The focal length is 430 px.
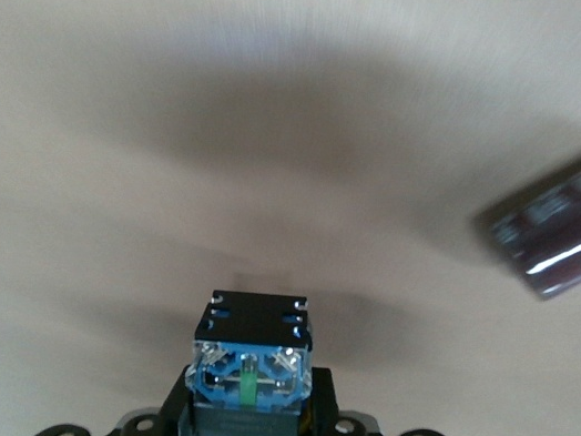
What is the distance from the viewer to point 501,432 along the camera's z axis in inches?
7.22

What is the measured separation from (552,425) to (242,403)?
143mm

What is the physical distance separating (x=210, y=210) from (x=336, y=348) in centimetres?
7.6

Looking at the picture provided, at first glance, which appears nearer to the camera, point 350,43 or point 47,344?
point 350,43

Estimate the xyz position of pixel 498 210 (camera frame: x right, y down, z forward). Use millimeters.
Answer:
(73, -3, 150)

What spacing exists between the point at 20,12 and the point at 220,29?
6.5 centimetres

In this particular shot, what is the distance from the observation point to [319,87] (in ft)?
0.460

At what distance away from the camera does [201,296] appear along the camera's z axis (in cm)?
17.0

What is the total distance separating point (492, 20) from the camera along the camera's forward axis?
13.1 centimetres

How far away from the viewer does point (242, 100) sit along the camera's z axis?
14.3cm

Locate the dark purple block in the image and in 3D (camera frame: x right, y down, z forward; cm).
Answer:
[573,234], at (8.5, 0.5, 12.8)

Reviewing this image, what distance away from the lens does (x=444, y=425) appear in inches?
7.25

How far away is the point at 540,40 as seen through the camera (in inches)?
5.17

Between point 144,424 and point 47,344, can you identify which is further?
point 47,344

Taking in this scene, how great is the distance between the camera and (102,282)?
17.0cm

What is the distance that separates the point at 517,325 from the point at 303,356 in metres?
0.093

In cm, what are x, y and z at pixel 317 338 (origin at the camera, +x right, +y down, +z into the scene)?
(1.1, 4.9, 17.3)
